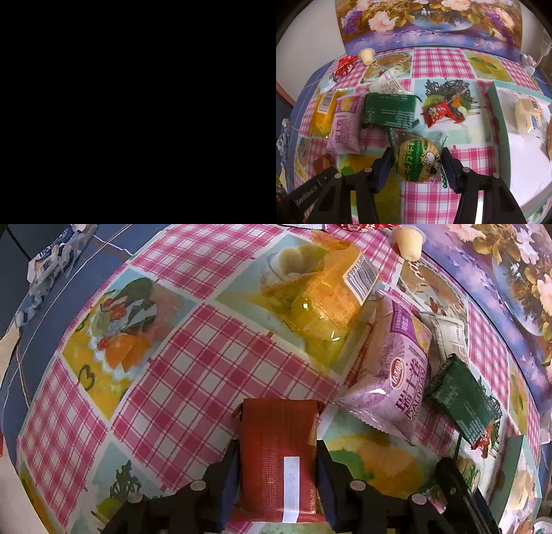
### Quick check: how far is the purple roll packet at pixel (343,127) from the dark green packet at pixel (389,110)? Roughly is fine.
0.07 meters

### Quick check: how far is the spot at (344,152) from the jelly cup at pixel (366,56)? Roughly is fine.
0.23 meters

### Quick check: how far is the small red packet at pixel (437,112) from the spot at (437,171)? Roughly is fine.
0.07 meters

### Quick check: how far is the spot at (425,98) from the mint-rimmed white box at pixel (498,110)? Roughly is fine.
0.11 meters

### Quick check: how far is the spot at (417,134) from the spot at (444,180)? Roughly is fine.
0.07 meters

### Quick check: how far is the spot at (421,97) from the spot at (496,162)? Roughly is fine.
0.15 meters

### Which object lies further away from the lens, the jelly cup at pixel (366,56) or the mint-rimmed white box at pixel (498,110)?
The jelly cup

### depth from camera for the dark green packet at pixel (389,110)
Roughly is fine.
0.12 meters

